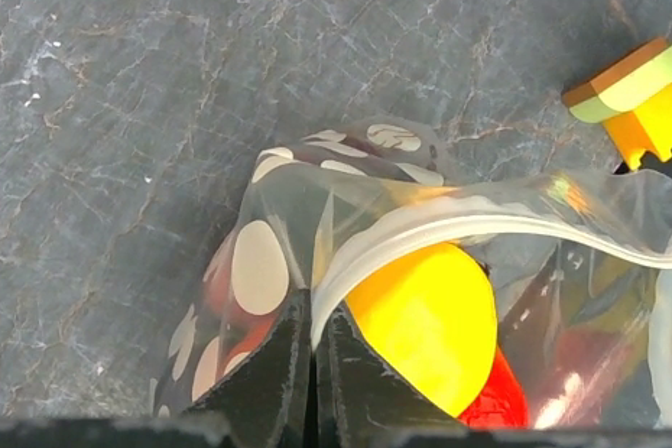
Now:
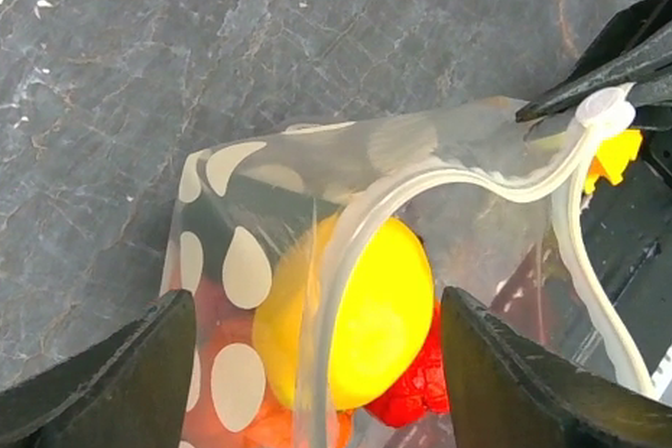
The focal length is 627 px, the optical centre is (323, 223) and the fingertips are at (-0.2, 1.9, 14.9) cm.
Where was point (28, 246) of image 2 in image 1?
[43, 231]
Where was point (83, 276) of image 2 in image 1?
[101, 262]
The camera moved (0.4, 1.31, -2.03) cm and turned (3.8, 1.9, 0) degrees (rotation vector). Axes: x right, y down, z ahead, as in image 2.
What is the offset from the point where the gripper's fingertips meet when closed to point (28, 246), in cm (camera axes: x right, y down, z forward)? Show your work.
In image 1: (43, 231)
Lens distortion: small
With the camera's turn undone = (43, 231) rotated by (-3.8, -1.9, 0) degrees = (17, 273)
Parallax in y = 273 - 246 = 27 px
Pixels from centre = 273 - 223 = 50 px
Depth = (focal length * move down - pixels from centre * move ahead) / parallax = (627 * 1.31 - 50 * (-2.03)) / 27 = (821.37 - (-101.5)) / 27 = 922.87 / 27 = 34.2 cm
Right of the camera ≈ -16.2 cm
Down from the camera ≈ 1.3 cm
From the fingertips = (right, down, depth) - fingertips = (-16.2, 1.3, 34.2) - (-0.2, 1.9, 14.9) = (-16.0, -0.6, 19.3) cm
Between the fingers? no
